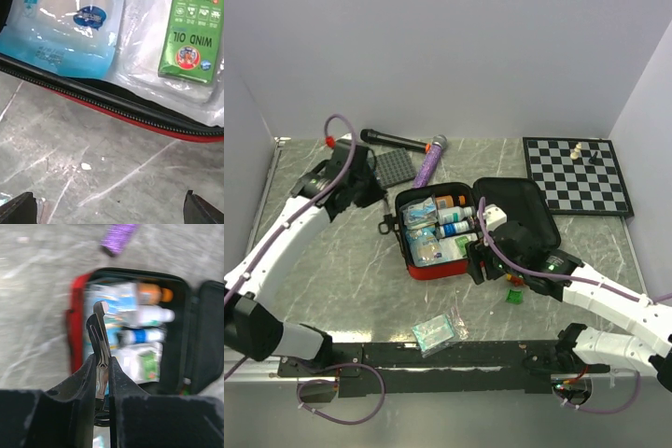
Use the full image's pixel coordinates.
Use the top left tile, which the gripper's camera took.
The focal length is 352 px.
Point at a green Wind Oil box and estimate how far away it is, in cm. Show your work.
Location: (193, 34)
Edge pixels: (167, 29), (220, 40)
Apparent span = sqrt((220 - 167)^2 + (40 - 29)^2) = 54 px
Real span: about 3.5 cm
Distance from the camera = focal length * real span / apparent span = 352 * 3.5 / 54 = 22.8 cm
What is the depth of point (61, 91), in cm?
19.6
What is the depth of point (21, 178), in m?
0.29
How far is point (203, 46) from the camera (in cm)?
22.3
